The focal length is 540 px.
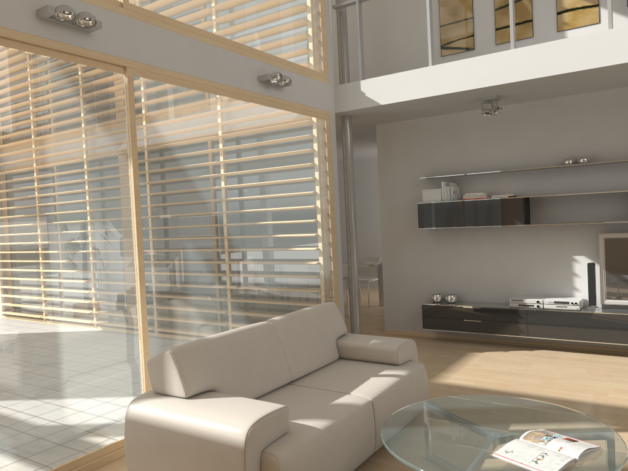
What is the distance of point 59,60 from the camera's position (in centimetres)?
338

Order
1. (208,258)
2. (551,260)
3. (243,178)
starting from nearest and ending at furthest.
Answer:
(208,258) → (243,178) → (551,260)

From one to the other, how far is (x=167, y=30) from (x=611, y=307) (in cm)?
501

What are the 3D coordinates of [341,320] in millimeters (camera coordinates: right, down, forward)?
(221, 688, 4402)

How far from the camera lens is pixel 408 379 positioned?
379 cm

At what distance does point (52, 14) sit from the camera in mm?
3199

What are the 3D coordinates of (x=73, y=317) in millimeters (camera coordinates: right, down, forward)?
(-1510, 515, 3419)

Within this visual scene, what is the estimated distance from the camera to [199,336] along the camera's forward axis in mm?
4279

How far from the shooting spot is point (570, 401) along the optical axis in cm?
429

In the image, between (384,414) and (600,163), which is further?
(600,163)

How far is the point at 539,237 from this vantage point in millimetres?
5988

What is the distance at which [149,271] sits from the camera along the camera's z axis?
389cm

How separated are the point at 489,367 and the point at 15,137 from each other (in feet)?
14.7

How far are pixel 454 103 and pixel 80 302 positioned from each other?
167 inches

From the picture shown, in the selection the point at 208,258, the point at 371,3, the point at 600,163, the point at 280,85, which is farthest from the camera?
the point at 371,3

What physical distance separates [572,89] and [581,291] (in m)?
2.10

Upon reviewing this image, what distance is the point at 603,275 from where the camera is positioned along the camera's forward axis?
5.58m

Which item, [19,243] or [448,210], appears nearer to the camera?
[19,243]

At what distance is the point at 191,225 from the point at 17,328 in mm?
1467

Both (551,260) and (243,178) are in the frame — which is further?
(551,260)

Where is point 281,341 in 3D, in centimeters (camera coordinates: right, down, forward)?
(-22, 73, 373)

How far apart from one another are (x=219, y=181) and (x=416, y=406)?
238 centimetres

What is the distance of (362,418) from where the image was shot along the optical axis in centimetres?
320
